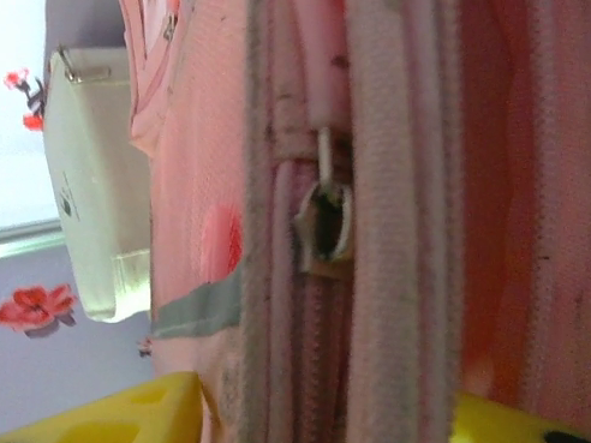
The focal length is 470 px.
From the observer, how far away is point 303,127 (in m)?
0.060

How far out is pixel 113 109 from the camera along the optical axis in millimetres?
394

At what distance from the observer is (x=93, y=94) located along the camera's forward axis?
1.278ft

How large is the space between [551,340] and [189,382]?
0.069 m

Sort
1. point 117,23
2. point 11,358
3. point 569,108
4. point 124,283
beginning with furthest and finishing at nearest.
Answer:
point 11,358 > point 117,23 > point 124,283 > point 569,108

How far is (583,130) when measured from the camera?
89mm

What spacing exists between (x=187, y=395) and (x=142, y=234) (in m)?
0.330

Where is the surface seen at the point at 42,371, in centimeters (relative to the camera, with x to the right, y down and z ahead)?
(-37.3, 22.2, 67.2)

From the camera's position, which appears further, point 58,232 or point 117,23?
point 58,232

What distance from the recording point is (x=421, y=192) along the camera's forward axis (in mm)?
53

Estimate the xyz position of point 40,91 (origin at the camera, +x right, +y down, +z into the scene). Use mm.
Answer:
(-295, -150, 517)

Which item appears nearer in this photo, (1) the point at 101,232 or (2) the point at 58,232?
(1) the point at 101,232

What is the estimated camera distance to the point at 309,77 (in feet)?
0.199

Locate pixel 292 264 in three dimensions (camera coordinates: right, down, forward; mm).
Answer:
(0, 6, 60)

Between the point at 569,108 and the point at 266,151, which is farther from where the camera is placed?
the point at 569,108

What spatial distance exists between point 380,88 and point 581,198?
0.185 feet

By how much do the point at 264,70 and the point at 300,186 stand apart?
0.053 ft

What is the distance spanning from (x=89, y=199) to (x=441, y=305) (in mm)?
406

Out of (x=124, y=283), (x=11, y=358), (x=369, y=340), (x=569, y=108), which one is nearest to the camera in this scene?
(x=369, y=340)

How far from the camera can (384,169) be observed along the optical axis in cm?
5.4

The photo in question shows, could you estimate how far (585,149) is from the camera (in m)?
0.089

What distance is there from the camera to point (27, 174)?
24.80 inches

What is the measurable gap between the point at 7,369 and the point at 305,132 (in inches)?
30.01
